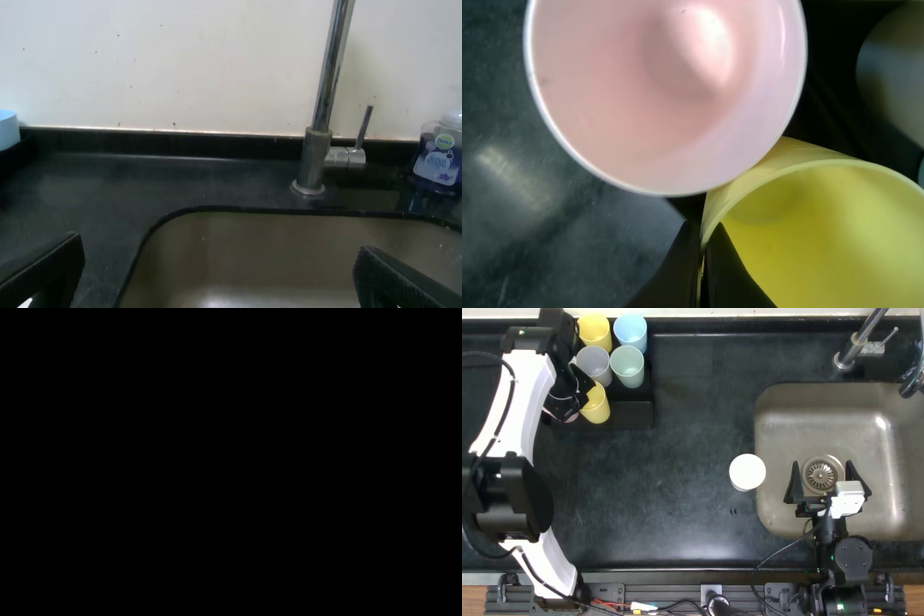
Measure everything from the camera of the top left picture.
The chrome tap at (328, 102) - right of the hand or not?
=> yes
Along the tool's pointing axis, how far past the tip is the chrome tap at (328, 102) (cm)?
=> Around 29.3 cm forward.
